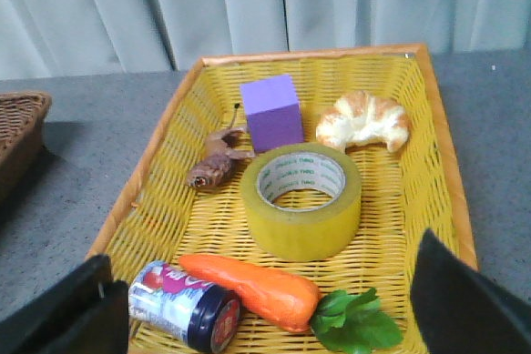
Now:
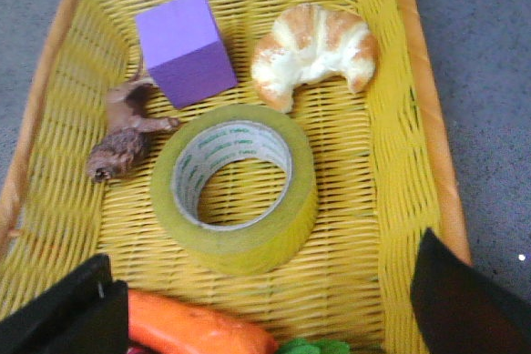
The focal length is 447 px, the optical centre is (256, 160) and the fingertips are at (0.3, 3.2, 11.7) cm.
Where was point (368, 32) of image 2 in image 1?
[404, 112]
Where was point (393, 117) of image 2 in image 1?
[420, 163]
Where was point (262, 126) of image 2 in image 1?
[325, 157]
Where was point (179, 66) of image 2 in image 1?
[267, 118]
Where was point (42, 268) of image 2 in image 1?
[148, 233]
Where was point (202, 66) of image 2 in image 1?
[282, 121]
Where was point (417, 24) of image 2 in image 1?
[440, 104]
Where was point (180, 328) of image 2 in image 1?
[252, 273]
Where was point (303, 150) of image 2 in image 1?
[354, 172]
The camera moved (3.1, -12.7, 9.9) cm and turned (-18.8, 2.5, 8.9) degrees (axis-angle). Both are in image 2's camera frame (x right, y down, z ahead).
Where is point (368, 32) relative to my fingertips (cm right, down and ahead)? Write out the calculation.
In image 1: (404, 112)
Lens distortion: small
Without the rotation = (404, 112) rotated by (18.8, -2.5, -8.9) degrees = (375, -69)
Shift in y = -69 − 32 = -101 px
Pixels from centre = -69 − 160 = -229 px
Depth = (focal length × move down − pixels from centre × move ahead) / shift = (447 × (-12.7) − (-229) × 9.9) / (-101) = (-5676.9 − (-2267.1)) / (-101) = -3409.8 / (-101) = 33.8 cm
Right of the camera = (x − centre x) × depth / focal length = (368 − 256) × 33.8 / 447 = 8.5 cm
Down from the camera = (y − centre y) × depth / focal length = (32 − 160) × 33.8 / 447 = -9.7 cm
Offset = (right, down, depth) − fingertips = (8.5, -9.7, 33.8) − (0.3, 3.2, 11.7) = (8.2, -12.9, 22.1) cm
Between the fingers? no
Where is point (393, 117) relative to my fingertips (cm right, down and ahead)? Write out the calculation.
In image 1: (420, 163)
Lens distortion: small
Without the rotation = (420, 163) rotated by (18.8, -2.5, -8.9) degrees = (394, -13)
Shift in y = -13 − 117 = -130 px
Pixels from centre = -13 − 160 = -173 px
Depth = (focal length × move down − pixels from centre × move ahead) / shift = (447 × (-12.7) − (-173) × 9.9) / (-130) = (-5676.9 − (-1712.7)) / (-130) = -3964.2 / (-130) = 30.5 cm
Right of the camera ≈ 9.2 cm
Down from the camera ≈ -2.9 cm
Offset = (right, down, depth) − fingertips = (9.2, -2.9, 30.5) − (0.3, 3.2, 11.7) = (8.9, -6.1, 18.8) cm
Between the fingers? no
